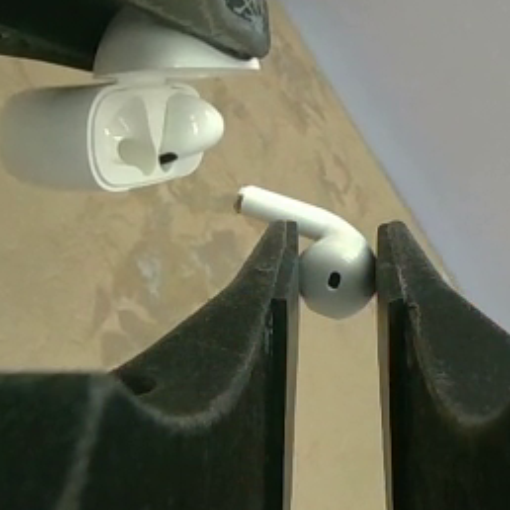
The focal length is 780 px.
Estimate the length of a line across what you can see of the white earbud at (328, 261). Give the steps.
True size ≈ 2.8 cm
Endpoints: (277, 193), (362, 305)
Size in the image = sqrt((362 - 277)^2 + (305 - 193)^2) = 141 px
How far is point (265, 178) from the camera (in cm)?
47.4
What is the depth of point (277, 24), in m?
0.553
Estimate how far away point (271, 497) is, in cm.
7.5
